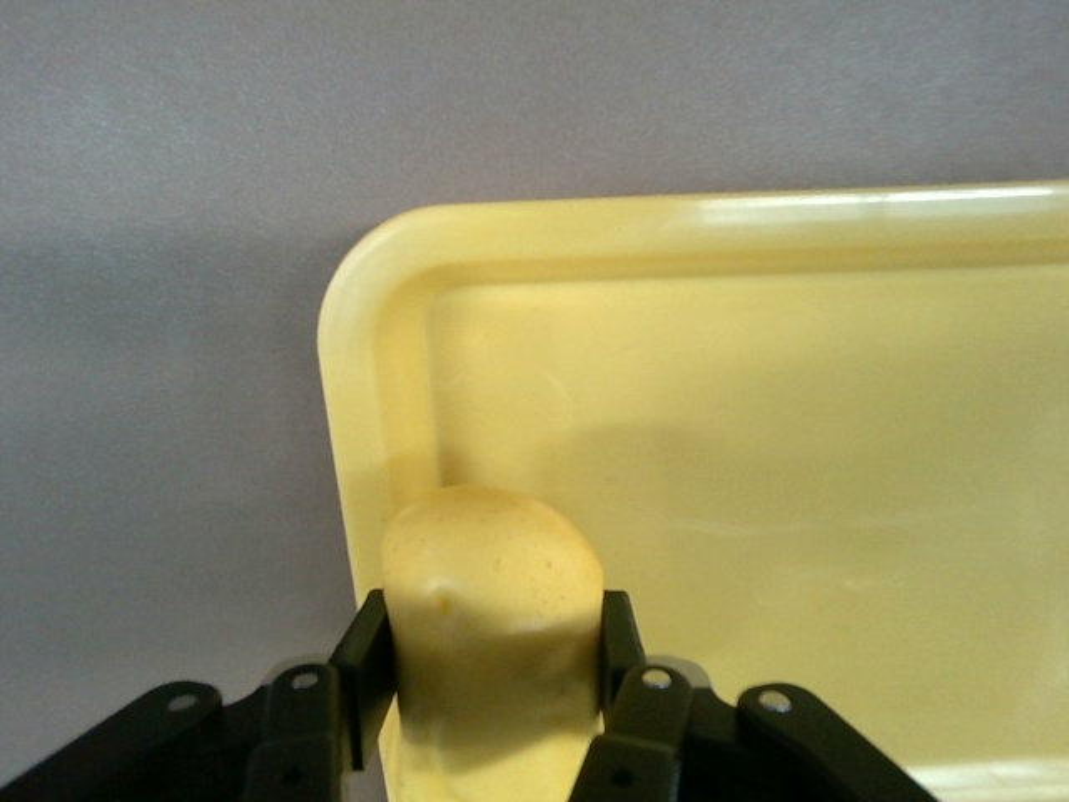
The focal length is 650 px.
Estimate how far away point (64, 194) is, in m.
0.184
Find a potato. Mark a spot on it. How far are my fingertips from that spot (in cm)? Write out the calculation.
Where the fingertips would meet: pixel (498, 652), depth: about 16.4 cm
Potato: pixel (493, 627), depth: about 11.8 cm
Forward = object depth - fingertip depth = 11.8 - 16.4 = -4.6 cm
Right of the fingertips: about 0.2 cm
Down from the fingertips: about -2.2 cm
Total distance = sqrt(forward^2 + right^2 + down^2) = sqrt((-4.6)^2 + 0.2^2 + (-2.2)^2) = 5.1 cm
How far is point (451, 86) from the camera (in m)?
0.174
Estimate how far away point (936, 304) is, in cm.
19.2
